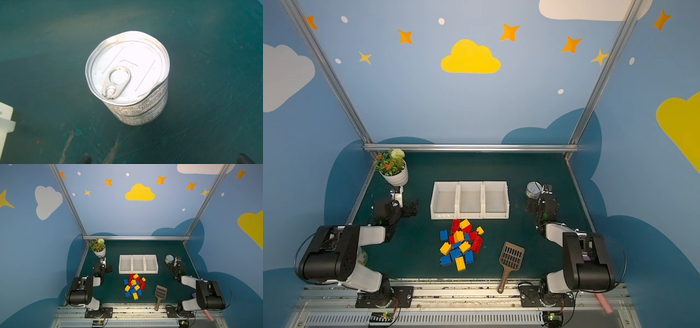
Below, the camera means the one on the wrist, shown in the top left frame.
From where the picture was taken, the silver tin can @ <128, 77> is about 5 inches away.
Between the spot at <30, 126> and the spot at <234, 5>, the one more in the foreground is the spot at <30, 126>.
Seen from the camera, the spot at <260, 19> lies at a depth of 8 inches.
The spot at <222, 83> lies at roughly 7 inches from the camera.
The range from the camera to the spot at <185, 30> is 9 inches.
Measured in 3D, the distance from the spot at <222, 83> to the silver tin can @ <128, 77> is 5 inches.
The camera sees the spot at <78, 19> at a depth of 11 inches.
The camera depth at the spot at <220, 48> is 8 inches.
